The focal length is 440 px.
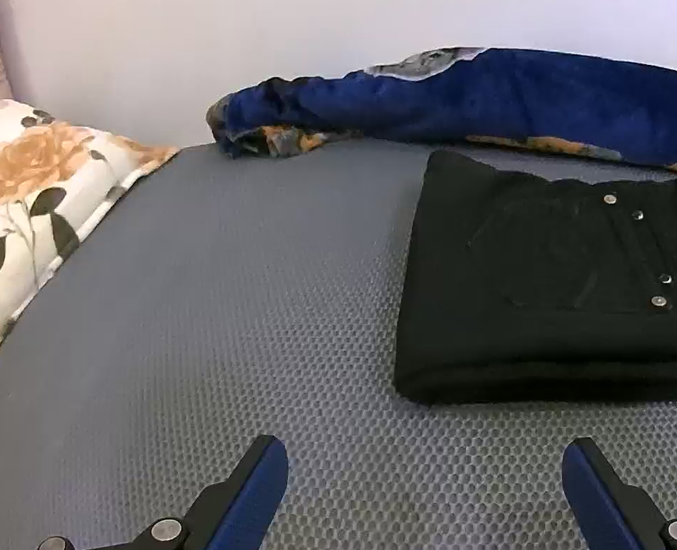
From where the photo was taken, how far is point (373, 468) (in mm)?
203

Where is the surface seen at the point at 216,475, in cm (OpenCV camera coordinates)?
(-7.1, 10.6, 21.3)

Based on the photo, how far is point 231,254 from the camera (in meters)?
0.366

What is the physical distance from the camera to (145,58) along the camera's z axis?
1.951 ft

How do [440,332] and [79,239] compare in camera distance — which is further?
[79,239]

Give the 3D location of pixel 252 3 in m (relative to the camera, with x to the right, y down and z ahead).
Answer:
(-0.136, -0.376, 0.512)

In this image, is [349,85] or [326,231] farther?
[349,85]

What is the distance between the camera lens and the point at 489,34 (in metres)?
0.455

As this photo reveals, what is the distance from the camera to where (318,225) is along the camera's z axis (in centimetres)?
37.7

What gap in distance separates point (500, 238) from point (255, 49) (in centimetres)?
46.1

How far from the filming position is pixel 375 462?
0.675 ft

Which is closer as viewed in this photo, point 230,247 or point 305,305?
point 305,305

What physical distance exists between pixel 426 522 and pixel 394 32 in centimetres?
53.0

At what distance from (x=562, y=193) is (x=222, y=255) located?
0.286 m

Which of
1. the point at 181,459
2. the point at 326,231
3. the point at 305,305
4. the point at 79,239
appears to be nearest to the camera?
the point at 181,459

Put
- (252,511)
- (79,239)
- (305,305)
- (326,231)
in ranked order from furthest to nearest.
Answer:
(79,239), (326,231), (305,305), (252,511)

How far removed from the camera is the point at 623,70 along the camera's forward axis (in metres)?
0.357

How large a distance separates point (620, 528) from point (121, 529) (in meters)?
0.243

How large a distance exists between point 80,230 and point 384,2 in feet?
1.481

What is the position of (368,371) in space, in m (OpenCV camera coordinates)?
(0.017, 0.056, 0.251)

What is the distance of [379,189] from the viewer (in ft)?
1.343

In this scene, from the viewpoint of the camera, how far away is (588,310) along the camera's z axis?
0.221m

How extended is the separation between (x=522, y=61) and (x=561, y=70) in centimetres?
4.2
